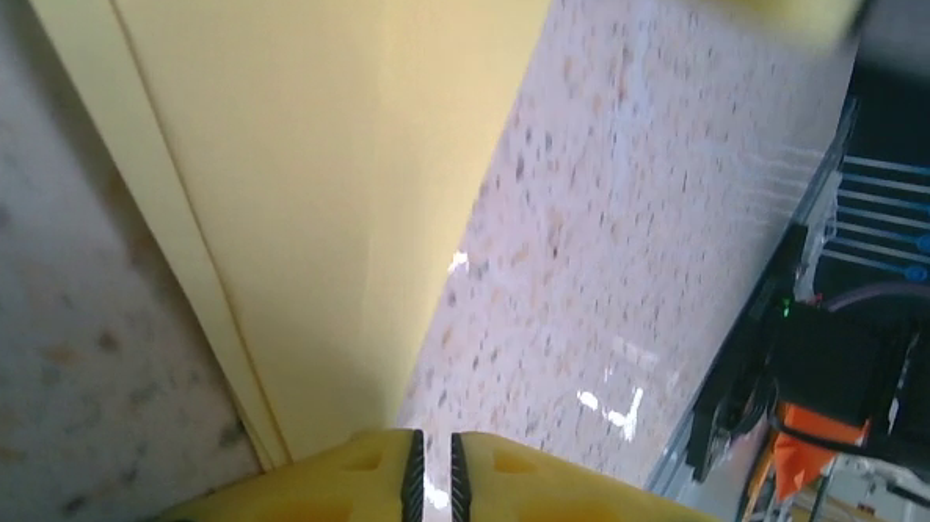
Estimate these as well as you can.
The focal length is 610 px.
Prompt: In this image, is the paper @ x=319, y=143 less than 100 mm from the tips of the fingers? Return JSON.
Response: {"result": true}

